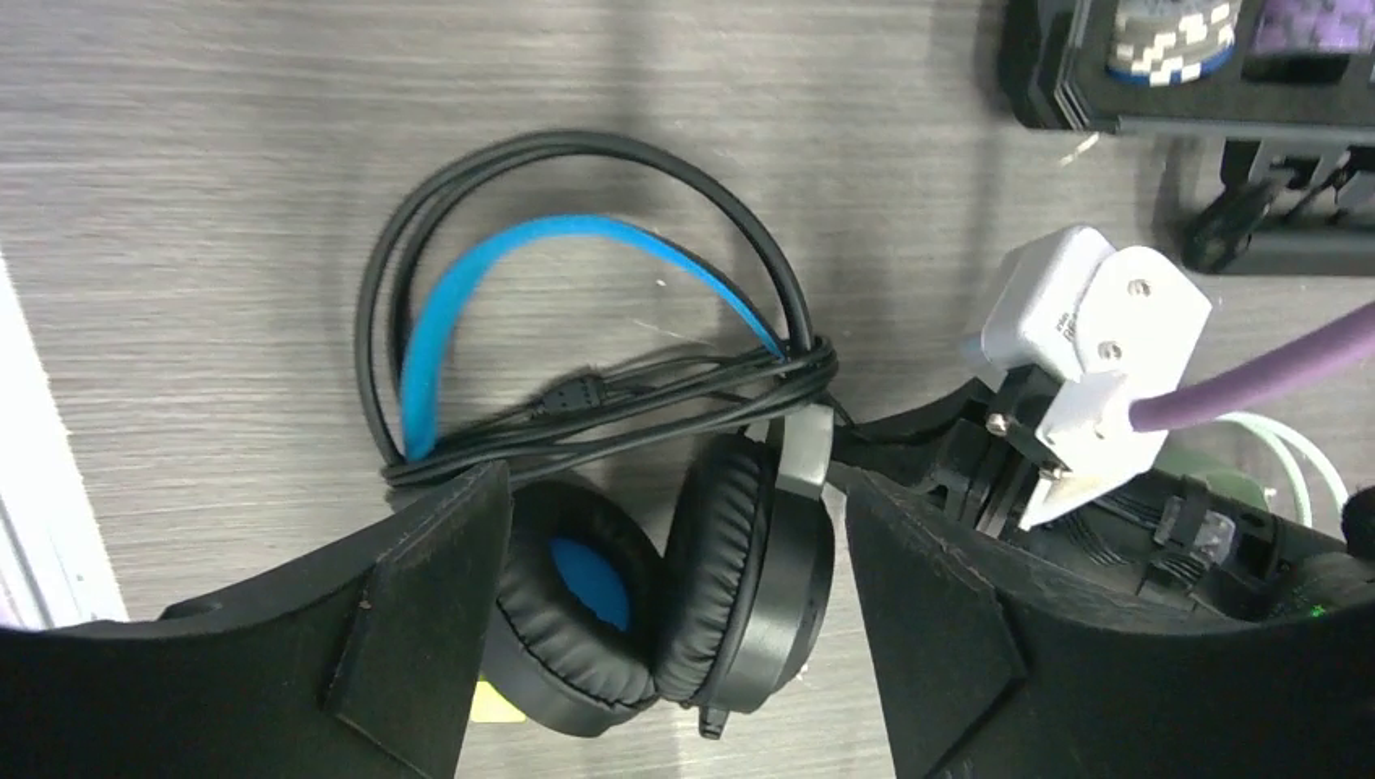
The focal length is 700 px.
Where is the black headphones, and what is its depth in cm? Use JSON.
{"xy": [628, 625], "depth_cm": 27.6}
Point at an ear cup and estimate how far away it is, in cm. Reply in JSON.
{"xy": [569, 633], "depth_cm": 26.0}
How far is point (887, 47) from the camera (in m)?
0.272
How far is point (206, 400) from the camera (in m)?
0.286
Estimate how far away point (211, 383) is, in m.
0.284
